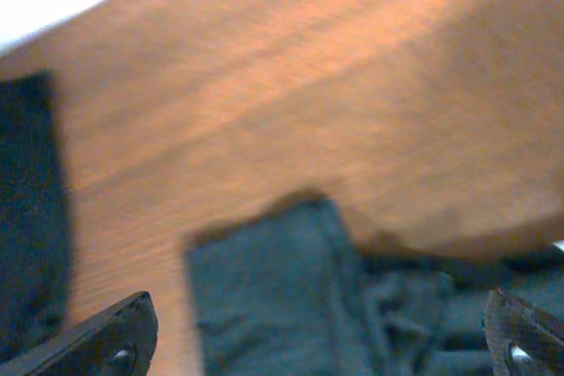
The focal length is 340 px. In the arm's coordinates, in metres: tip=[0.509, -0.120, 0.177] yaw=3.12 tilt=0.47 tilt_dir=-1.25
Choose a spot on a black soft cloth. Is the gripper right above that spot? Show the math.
Black soft cloth: at (27, 219)
Going straight down, the gripper lands at: (358, 226)
Offset right in the image ≈ -0.301 m
Offset up in the image ≈ -0.002 m
Image right, in the arm's axes = (cos(yaw), sin(yaw)) = (cos(3.12), sin(3.12)) = (-1.000, 0.022)
Image up, in the arm's axes = (-sin(yaw), cos(yaw)) = (-0.022, -1.000)
Move = offset right × image right + offset up × image up = -0.301 × (-1.000, 0.022) + (-0.002) × (-0.022, -1.000) = (0.301, -0.005) m
Goal = tip + move = (0.509, -0.120) + (0.301, -0.005) = (0.810, -0.125) m
Length of the move = √(0.301² + (-0.005)²) = 0.301 m
Lined up (within 0.02 m)? 0.301 ≥ 0.02, so no
